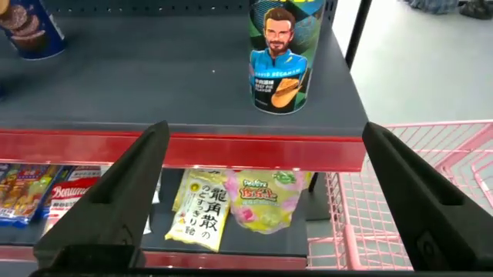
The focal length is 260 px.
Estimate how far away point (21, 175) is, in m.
0.703
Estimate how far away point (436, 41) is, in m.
2.182
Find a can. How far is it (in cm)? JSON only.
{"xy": [285, 19], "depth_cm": 20.2}
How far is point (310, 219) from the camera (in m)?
1.131
